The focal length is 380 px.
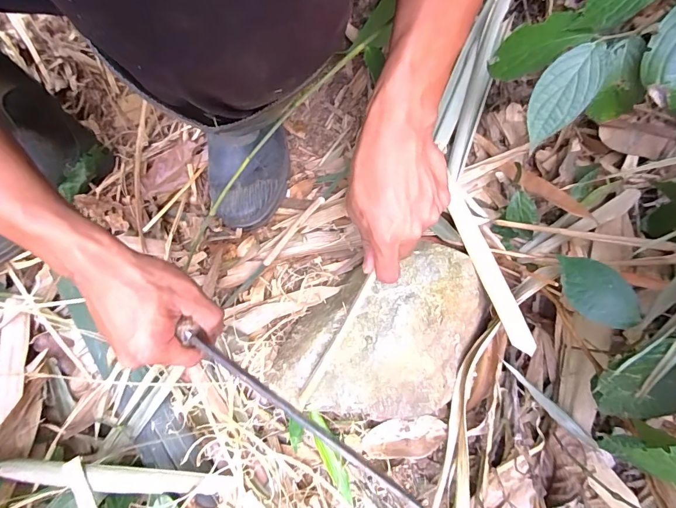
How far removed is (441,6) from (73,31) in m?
0.589

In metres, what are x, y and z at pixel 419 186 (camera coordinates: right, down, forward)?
(0.065, -0.054, 0.301)

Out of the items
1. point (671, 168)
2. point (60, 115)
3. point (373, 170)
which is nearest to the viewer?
point (373, 170)

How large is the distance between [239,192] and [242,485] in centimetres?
33.8

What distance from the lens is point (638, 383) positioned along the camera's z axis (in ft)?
0.876

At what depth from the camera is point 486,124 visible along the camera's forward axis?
1.488ft

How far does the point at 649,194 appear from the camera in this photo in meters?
0.383

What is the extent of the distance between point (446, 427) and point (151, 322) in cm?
30.8

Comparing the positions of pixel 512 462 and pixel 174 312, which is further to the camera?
pixel 512 462

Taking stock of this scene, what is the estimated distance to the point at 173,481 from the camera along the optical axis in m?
0.400

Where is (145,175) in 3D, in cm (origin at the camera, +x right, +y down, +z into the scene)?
(-26.2, -10.7, 51.3)

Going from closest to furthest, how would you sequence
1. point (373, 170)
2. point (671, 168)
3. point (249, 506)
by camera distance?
point (373, 170) < point (671, 168) < point (249, 506)

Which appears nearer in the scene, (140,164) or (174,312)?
(174,312)

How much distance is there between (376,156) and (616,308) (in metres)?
0.225

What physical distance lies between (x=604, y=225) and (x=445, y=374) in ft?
0.731

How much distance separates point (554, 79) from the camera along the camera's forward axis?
0.949ft

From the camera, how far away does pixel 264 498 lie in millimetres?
406

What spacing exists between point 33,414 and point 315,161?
1.567 feet

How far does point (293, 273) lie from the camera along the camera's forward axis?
0.473 metres

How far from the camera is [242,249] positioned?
0.479 metres

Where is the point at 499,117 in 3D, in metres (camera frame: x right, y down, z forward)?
(0.199, -0.168, 0.463)

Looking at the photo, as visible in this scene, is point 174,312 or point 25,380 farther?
point 25,380

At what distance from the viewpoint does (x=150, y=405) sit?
441 millimetres
